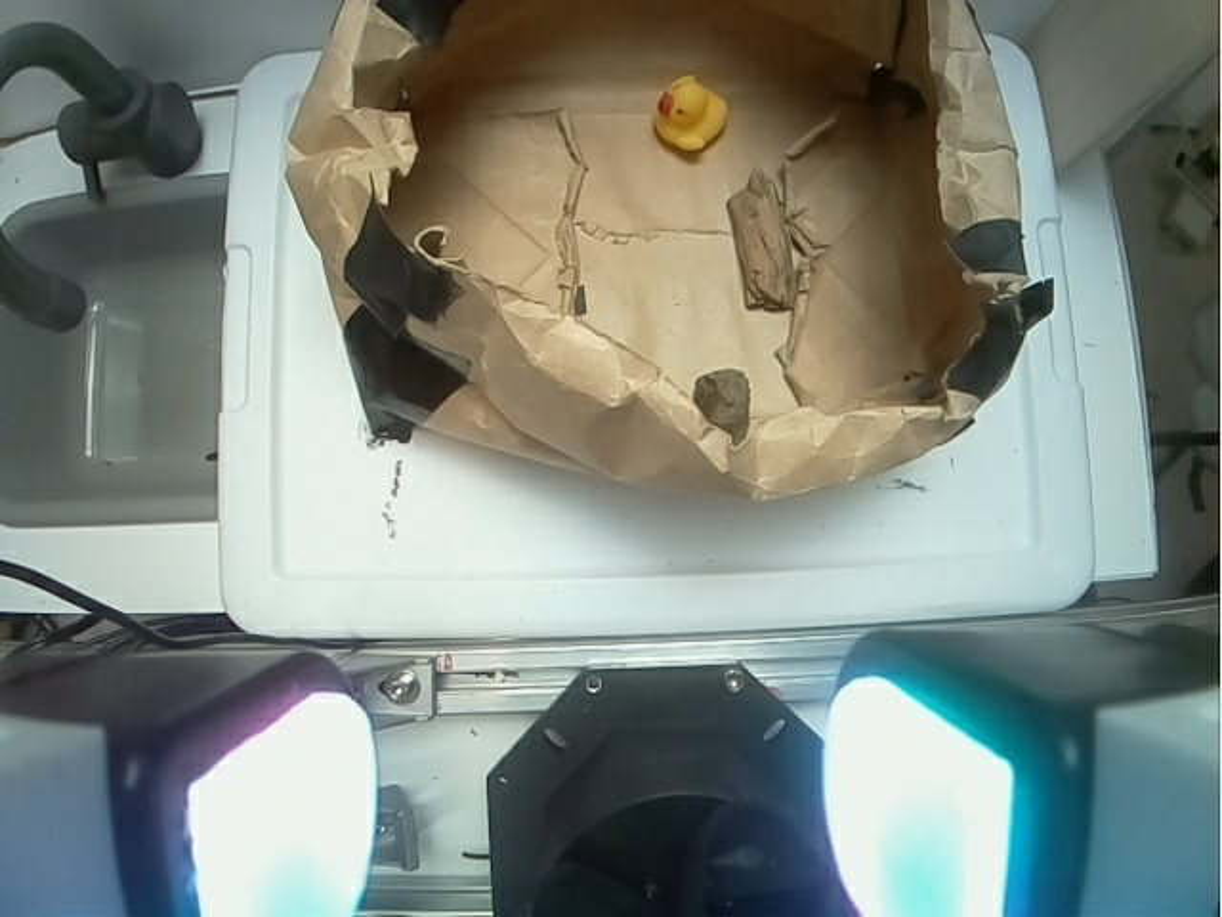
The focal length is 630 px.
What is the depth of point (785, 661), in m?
0.278
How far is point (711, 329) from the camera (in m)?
0.292
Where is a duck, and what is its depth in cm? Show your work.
Pixel: (690, 119)
Endpoints: (663, 95), (716, 137)
Apparent span = sqrt((716 - 663)^2 + (137 - 95)^2) = 68 px
Real span: about 3.1 cm
Depth = focal length * real span / apparent span = 630 * 3.1 / 68 = 28.7 cm
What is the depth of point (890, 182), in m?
0.290
